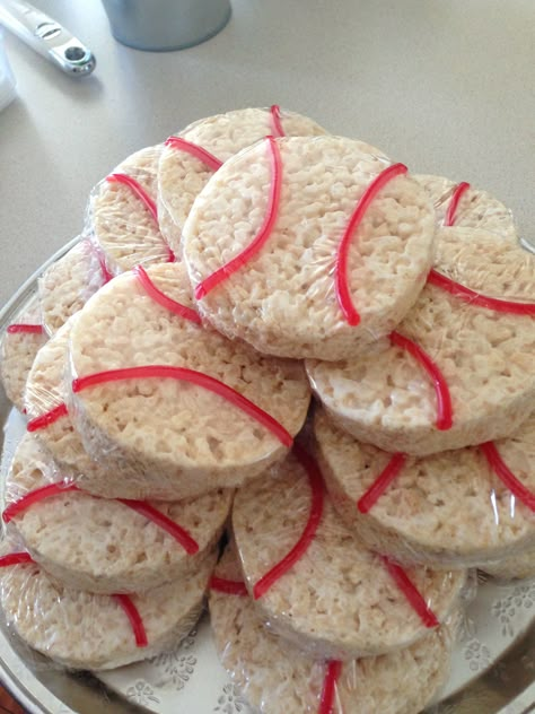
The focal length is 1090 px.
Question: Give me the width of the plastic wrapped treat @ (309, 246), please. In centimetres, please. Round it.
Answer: 8 centimetres

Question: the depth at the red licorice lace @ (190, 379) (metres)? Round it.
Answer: 0.36 metres

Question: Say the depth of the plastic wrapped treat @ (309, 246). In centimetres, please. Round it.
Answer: 36 centimetres

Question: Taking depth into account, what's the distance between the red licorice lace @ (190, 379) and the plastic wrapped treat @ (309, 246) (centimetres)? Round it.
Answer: 6 centimetres

